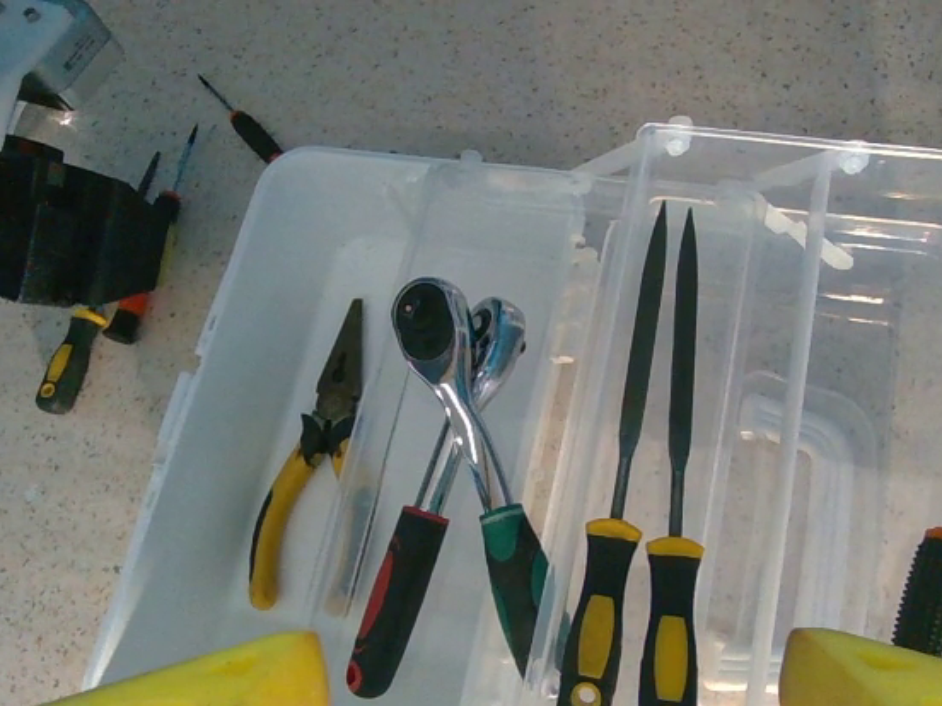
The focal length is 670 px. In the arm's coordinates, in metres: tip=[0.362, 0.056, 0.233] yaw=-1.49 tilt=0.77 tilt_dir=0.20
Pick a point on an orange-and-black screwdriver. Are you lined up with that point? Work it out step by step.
Orange-and-black screwdriver: at (936, 572)
Spot straight below the gripper: (592, 644)
Offset right in the picture ≈ 0.096 m
Offset up in the picture ≈ 0.018 m
Picture right, in the arm's axes = (cos(yaw), sin(yaw)) = (cos(-1.49), sin(-1.49)) = (0.081, -0.997)
Picture up, in the arm's axes = (-sin(yaw), cos(yaw)) = (0.997, 0.081)
Move = offset right * picture right + offset up * picture up = 0.096 * (0.081, -0.997) + 0.018 * (0.997, 0.081) = (0.026, -0.094) m
Goal = tip + move = (0.362, 0.056) + (0.026, -0.094) = (0.388, -0.038) m
Distance to move = sqrt(0.026^2 + (-0.094)^2) = 0.098 m
Lined up (within 0.02 m)? 0.098 >= 0.02, so no
